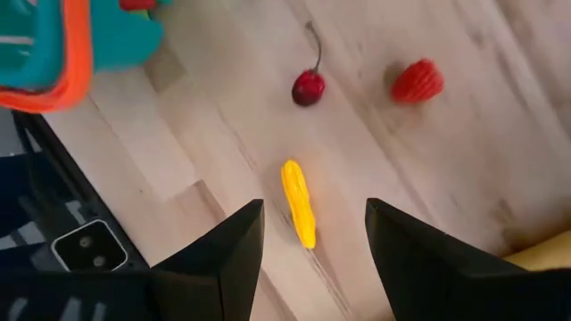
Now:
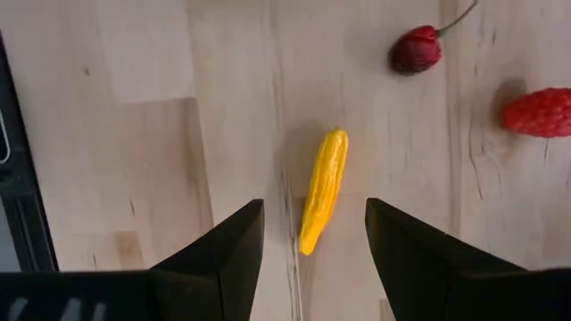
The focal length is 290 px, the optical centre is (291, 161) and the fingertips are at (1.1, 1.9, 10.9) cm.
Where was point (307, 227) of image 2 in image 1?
[300, 230]
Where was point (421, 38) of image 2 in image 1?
[306, 81]
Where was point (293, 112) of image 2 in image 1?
[259, 161]
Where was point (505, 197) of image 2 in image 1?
[432, 149]
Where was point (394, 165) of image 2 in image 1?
[340, 164]
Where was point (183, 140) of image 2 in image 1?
[207, 207]
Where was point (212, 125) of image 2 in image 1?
[218, 190]
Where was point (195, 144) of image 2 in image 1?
[215, 206]
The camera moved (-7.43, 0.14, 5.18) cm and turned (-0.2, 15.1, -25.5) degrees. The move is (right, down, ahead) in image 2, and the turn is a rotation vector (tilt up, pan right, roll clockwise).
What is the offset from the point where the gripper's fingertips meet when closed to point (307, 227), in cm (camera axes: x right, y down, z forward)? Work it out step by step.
In image 1: (300, 230)
Lens distortion: small
Without the rotation = (300, 230) rotated by (0.2, -15.1, 25.5) degrees = (193, 212)
Shift in x = 193 − 307 = -114 px
Pixels from centre = 193 − 291 = -98 px
Depth = (focal length × move right − pixels from centre × move ahead) ÷ shift = (290 × (-7.43) − (-98) × 5.18) ÷ (-114) = (-2154.7 − (-507.64)) ÷ (-114) = -1647.06 ÷ (-114) = 14.4 cm
Right of the camera = (x − centre x) × depth ÷ focal length = (307 − 291) × 14.4 ÷ 290 = 0.8 cm
Down from the camera = (y − centre y) × depth ÷ focal length = (227 − 161) × 14.4 ÷ 290 = 3.3 cm
From the fingertips = (right, down, depth) − fingertips = (0.8, 3.3, 14.4) − (1.1, 1.9, 10.9) = (-0.3, 1.4, 3.5) cm
Between the fingers? no
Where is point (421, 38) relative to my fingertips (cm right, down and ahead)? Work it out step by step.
In image 1: (306, 81)
Lens distortion: small
Without the rotation = (306, 81) rotated by (0.2, -15.1, 25.5) degrees = (265, 77)
Shift in x = 265 − 421 = -156 px
Pixels from centre = 265 − 291 = -26 px
Depth = (focal length × move right − pixels from centre × move ahead) ÷ shift = (290 × (-7.43) − (-26) × 5.18) ÷ (-156) = (-2154.7 − (-134.68)) ÷ (-156) = -2020.02 ÷ (-156) = 12.9 cm
Right of the camera = (x − centre x) × depth ÷ focal length = (421 − 291) × 12.9 ÷ 290 = 5.8 cm
Down from the camera = (y − centre y) × depth ÷ focal length = (38 − 161) × 12.9 ÷ 290 = -5.5 cm
From the fingertips = (right, down, depth) − fingertips = (5.8, -5.5, 12.9) − (1.1, 1.9, 10.9) = (4.7, -7.4, 2.0) cm
Between the fingers? no
